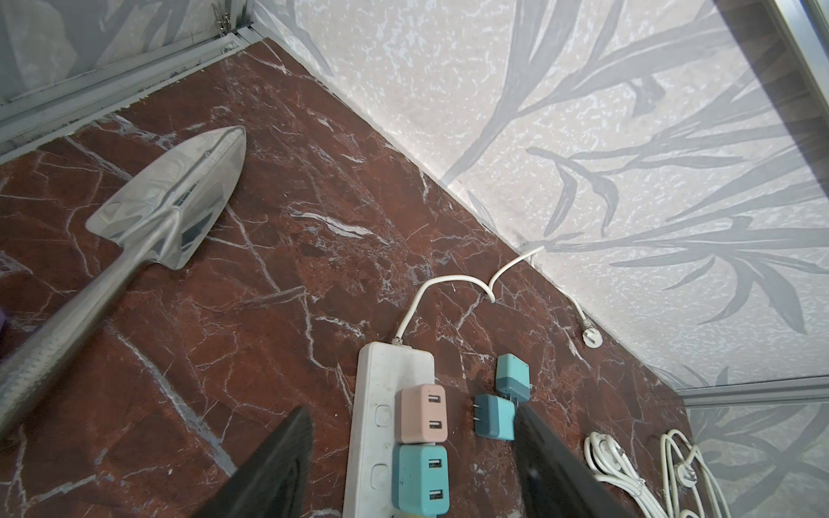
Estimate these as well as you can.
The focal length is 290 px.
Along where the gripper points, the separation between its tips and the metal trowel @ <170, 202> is 179 mm.
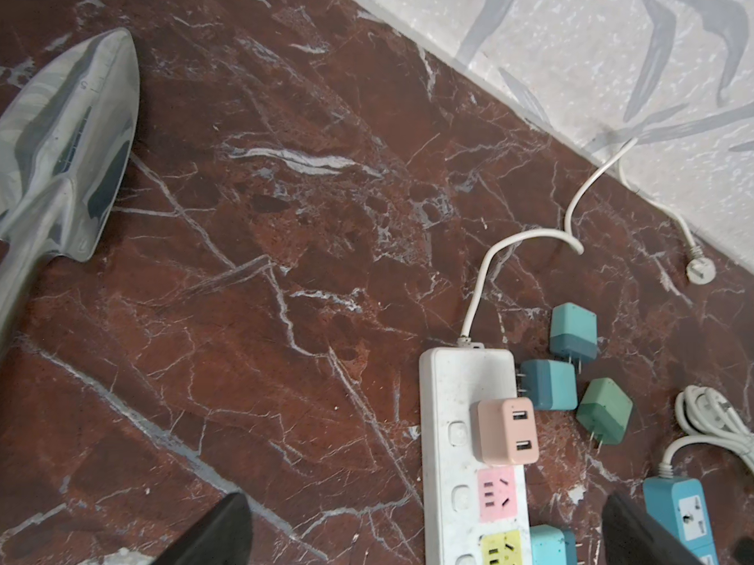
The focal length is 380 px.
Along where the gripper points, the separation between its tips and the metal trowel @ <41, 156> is 178 mm.
